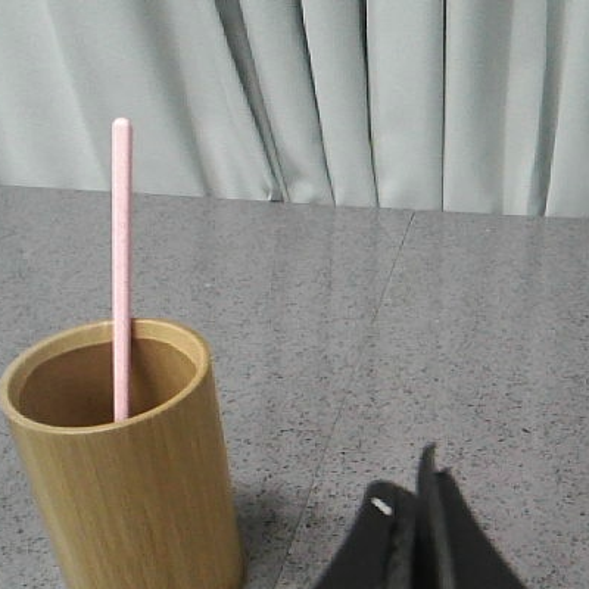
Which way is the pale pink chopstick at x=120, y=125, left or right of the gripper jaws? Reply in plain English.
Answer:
Left, I think.
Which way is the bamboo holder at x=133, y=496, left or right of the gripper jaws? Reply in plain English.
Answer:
Left, I think.
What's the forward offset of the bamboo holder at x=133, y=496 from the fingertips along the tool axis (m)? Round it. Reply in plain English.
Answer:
The bamboo holder at x=133, y=496: 0.15 metres.
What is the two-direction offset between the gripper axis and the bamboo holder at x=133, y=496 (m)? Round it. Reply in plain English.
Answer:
The sideways and vertical offset from the gripper's axis to the bamboo holder at x=133, y=496 is 0.11 metres to the left and 0.09 metres down.
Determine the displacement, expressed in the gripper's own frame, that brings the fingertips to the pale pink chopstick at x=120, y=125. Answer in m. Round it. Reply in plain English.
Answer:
The gripper should go 0.12 metres to the left, 0.05 metres up and 0.22 metres forward.
